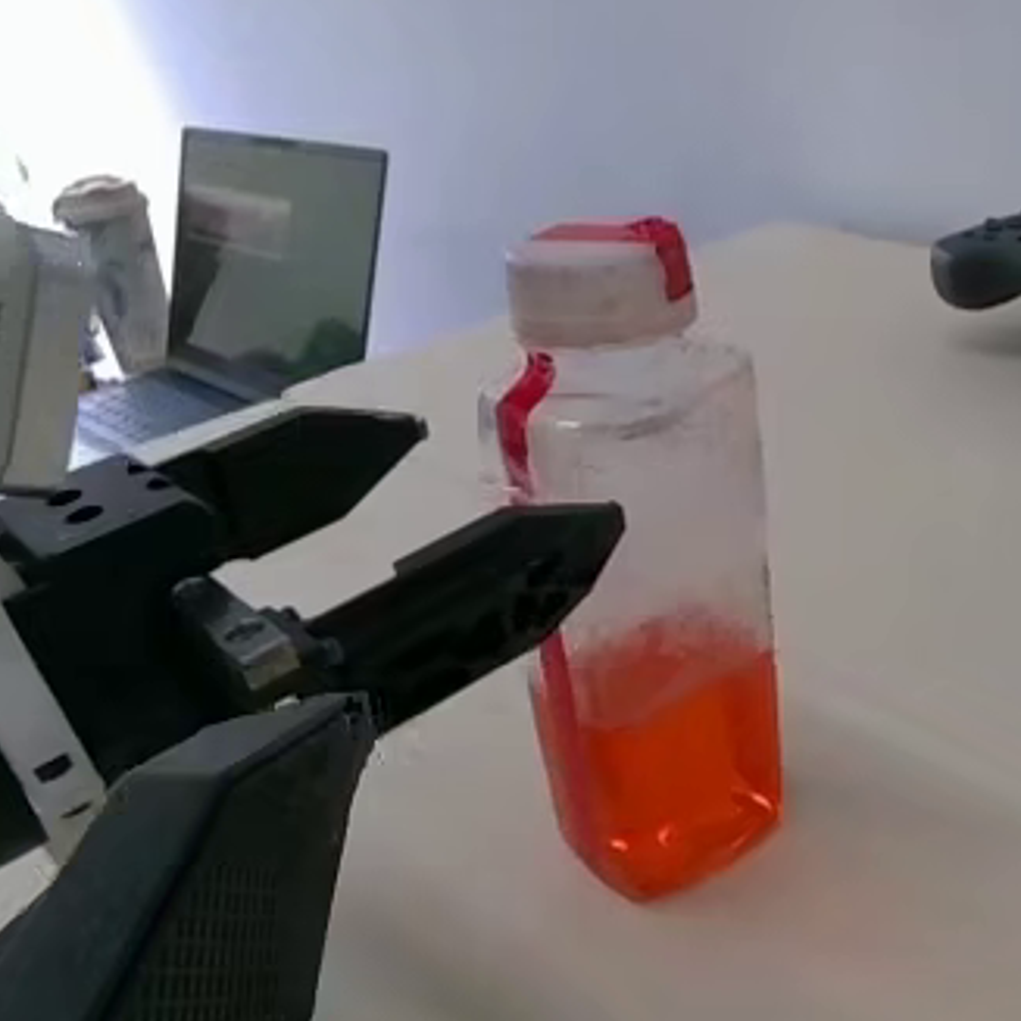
**Question:** How far is the bottle at (626, 410) away from the cap at (597, 285)?
1. 0.045 m 2. 0.027 m 3. 0.074 m 4. 0.017 m
**Answer:** 2. 0.027 m

**Question:** Width of the cap at (597, 285) please.
1. 0.018 m 2. 0.039 m 3. 0.086 m
**Answer:** 2. 0.039 m

**Question:** Where along the depth axis is the bottle at (626, 410), counting from the camera?
1. 0.187 m 2. 0.266 m
**Answer:** 2. 0.266 m

